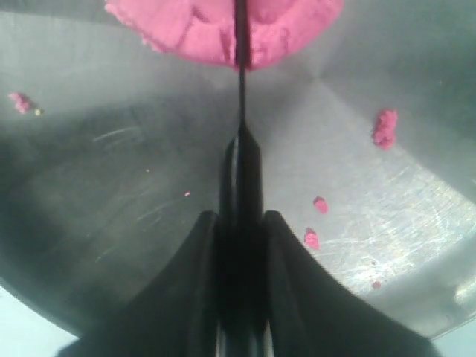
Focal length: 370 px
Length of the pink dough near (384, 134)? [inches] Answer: about 0.6 in
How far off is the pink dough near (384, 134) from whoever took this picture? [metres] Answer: about 0.137 m
